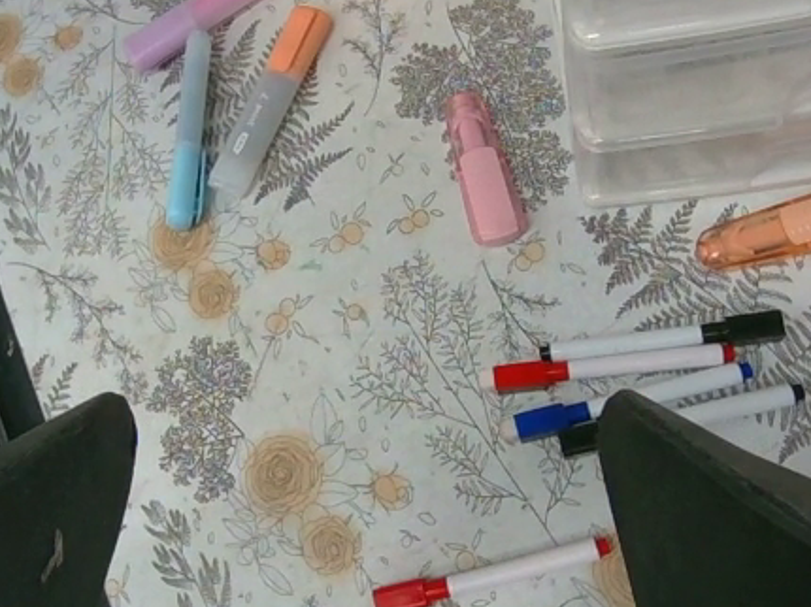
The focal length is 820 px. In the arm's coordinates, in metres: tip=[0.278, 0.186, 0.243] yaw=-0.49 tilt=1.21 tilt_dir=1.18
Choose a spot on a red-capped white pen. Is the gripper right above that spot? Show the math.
Red-capped white pen: pixel (410, 596)
Going straight down, the gripper lands at: (511, 512)
Offset right in the image ~ -0.046 m
Offset up in the image ~ -0.036 m
Image right, in the arm's axes = (cos(yaw), sin(yaw)) = (cos(-0.49), sin(-0.49)) = (0.882, -0.471)
Image up, in the arm's axes = (-sin(yaw), cos(yaw)) = (0.471, 0.882)
Move = offset right * image right + offset up * image up = -0.046 * (0.882, -0.471) + (-0.036) * (0.471, 0.882) = (-0.058, -0.010) m
Target = tip + move = (0.278, 0.186) + (-0.058, -0.010) = (0.220, 0.176) m
Length of the move = sqrt((-0.058)**2 + (-0.010)**2) = 0.059 m
Lined up (within 0.02 m)? 0.059 >= 0.02, so no
